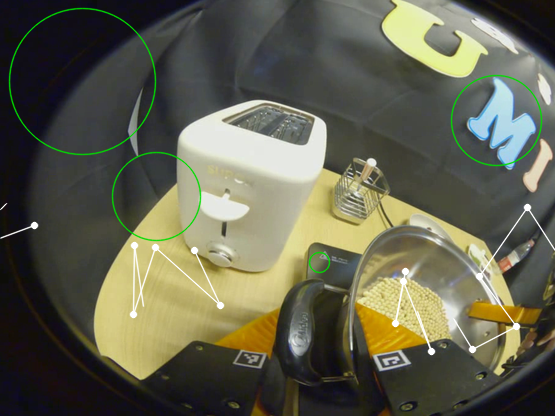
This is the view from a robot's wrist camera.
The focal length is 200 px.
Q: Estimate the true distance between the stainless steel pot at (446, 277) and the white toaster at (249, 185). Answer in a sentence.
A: That's roughly 28.8 centimetres.
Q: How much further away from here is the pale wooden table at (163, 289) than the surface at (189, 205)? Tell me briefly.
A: Around 2.7 centimetres, I think.
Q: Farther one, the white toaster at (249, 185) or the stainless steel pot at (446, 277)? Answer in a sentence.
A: The stainless steel pot sits farther back.
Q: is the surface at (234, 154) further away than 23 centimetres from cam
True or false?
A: false
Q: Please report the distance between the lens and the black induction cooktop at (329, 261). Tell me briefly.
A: Around 22.5 centimetres.
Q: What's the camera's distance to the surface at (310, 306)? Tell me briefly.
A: 9.2 centimetres from the camera.
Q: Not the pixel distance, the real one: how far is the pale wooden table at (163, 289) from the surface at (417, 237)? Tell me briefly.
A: About 32.1 centimetres, straight-line.
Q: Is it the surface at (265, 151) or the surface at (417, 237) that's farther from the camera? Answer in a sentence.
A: The surface at (417, 237) is the farther one.
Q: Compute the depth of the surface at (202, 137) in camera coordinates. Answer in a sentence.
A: I'd estimate 14.0 centimetres.
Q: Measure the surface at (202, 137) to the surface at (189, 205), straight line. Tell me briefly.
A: Just about 6.8 centimetres.
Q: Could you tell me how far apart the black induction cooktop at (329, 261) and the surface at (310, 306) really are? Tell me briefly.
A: Estimated: 14.2 centimetres.
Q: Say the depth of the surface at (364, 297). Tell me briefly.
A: Close to 16.4 centimetres.
